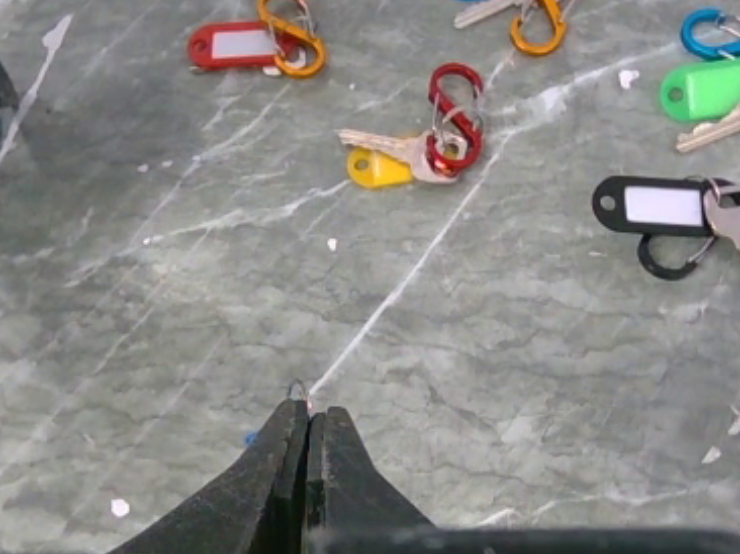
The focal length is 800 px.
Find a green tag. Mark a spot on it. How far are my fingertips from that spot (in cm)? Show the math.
Where the fingertips would meet: at (328, 413), depth ≈ 14.9 cm
Green tag: at (700, 91), depth ≈ 31.5 cm
Forward = object depth - fingertip depth = 31.5 - 14.9 = 16.6 cm
Right of the fingertips ≈ 14.5 cm
Down from the fingertips ≈ -10.9 cm
Straight-line distance = √(forward² + right² + down²) = √(16.6² + 14.5² + (-10.9)²) = 24.6 cm
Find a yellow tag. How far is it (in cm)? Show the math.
Position in the image: (373, 168)
Edges: (348, 167), (409, 167)
Size in pixels = 409 - 348 = 61 px
Actual size ≈ 2.5 cm
Depth = focal length · actual size / size in pixels = 800 · 2.5 / 61 = 32.8 cm
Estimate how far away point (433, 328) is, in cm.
30.5
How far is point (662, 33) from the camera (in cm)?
33.4
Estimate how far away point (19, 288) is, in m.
0.336
